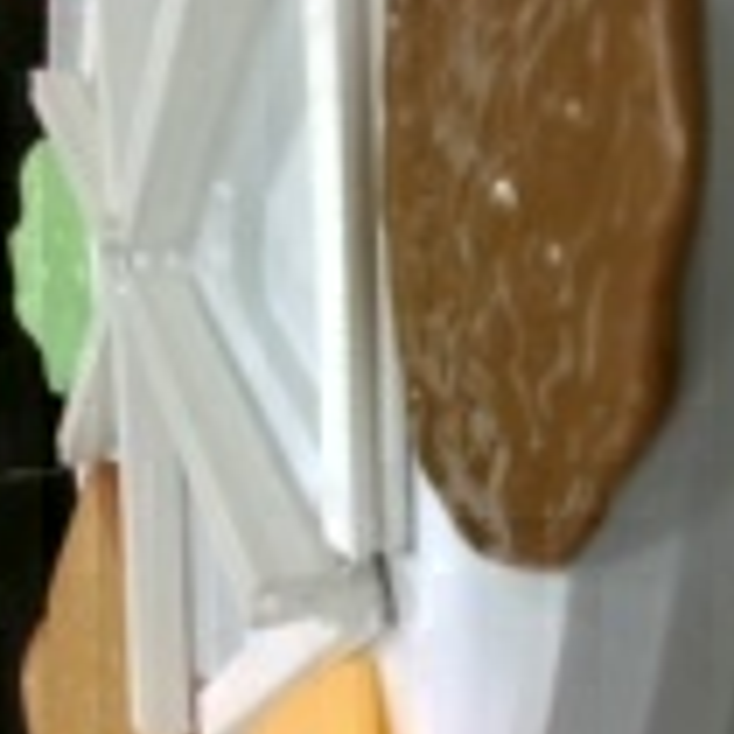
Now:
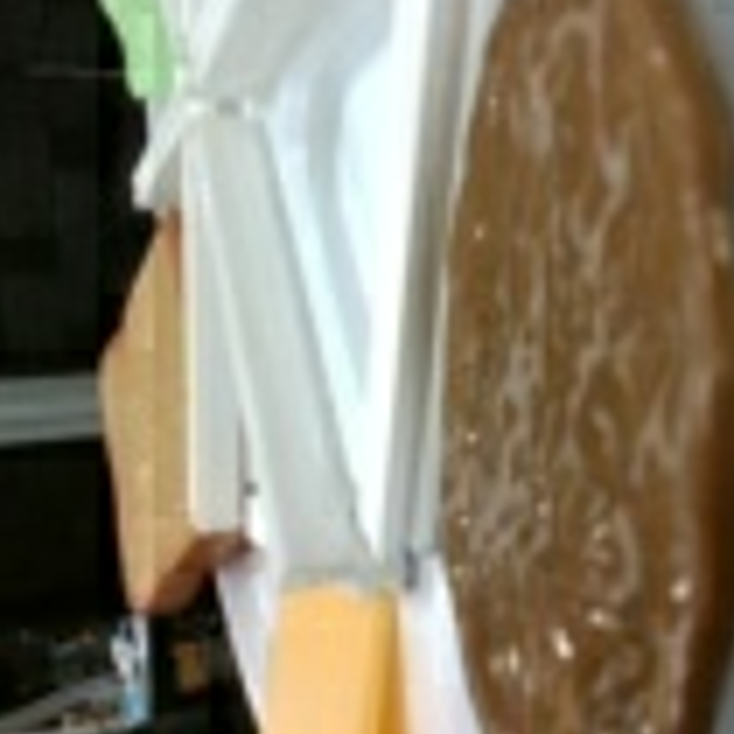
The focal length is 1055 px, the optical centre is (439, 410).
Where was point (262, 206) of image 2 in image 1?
[194, 323]
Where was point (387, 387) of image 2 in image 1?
[339, 356]
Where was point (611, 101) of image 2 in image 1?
out of view
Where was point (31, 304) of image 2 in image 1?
out of view
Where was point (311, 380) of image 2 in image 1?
[260, 440]
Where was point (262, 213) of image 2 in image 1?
[195, 327]
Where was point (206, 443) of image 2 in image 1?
[150, 632]
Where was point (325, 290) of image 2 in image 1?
[264, 371]
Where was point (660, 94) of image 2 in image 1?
out of view
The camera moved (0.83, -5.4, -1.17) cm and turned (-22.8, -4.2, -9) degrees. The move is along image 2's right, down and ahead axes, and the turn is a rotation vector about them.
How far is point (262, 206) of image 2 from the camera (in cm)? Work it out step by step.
Match in image 1: (194, 323)
Lens distortion: small
Corrected for the turn = (194, 323) rotated by (22.8, 4.2, 9) degrees = (303, -171)
Shift in y = -171 - 206 = -377 px
Pixels from centre = -171 - 410 = -581 px
Depth = (focal length * move down - pixels from centre * move ahead) / shift = (1055 * (-5.4) - (-581) * (-1.17)) / (-377) = (-5697 - 679.77) / (-377) = -6376.77 / (-377) = 16.9 cm
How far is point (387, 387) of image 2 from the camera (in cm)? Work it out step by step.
Match in image 1: (339, 356)
Lens distortion: small
Corrected for the turn = (339, 356) rotated by (22.8, 4.2, 9) degrees = (457, -107)
Shift in y = -107 - 387 = -494 px
Pixels from centre = -107 - 410 = -517 px
Depth = (focal length * move down - pixels from centre * move ahead) / shift = (1055 * (-5.4) - (-517) * (-1.17)) / (-494) = (-5697 - 604.89) / (-494) = -6301.89 / (-494) = 12.8 cm
